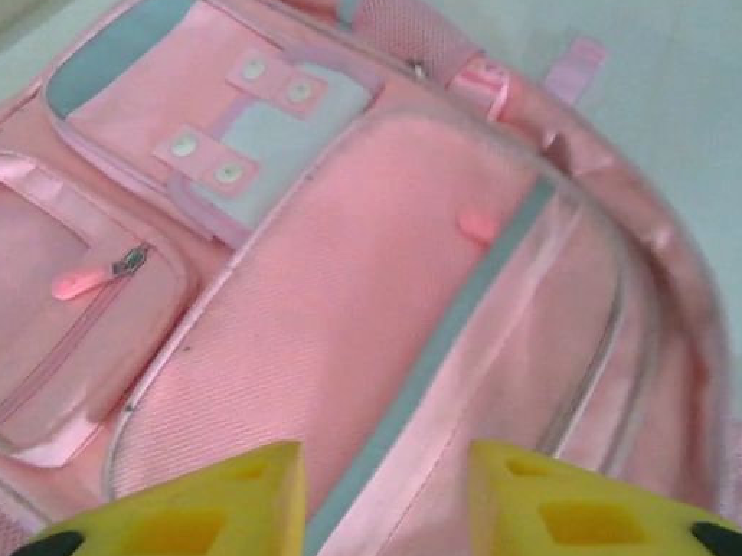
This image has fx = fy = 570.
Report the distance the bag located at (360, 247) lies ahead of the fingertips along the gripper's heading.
Around 16.9 centimetres to go.

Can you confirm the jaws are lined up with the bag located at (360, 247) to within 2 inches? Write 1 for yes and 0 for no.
1

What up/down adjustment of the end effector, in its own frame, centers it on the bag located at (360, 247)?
Move 3.6 centimetres down.

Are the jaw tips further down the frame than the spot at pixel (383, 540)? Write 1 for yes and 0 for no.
0.

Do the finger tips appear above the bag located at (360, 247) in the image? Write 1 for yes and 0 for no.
0.

